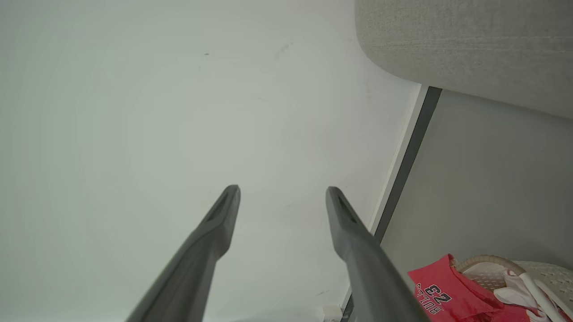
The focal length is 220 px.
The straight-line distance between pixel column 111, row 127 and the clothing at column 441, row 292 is 80 cm.
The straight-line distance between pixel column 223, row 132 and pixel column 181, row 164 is 15 cm.
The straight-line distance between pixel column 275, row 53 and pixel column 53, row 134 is 58 cm.
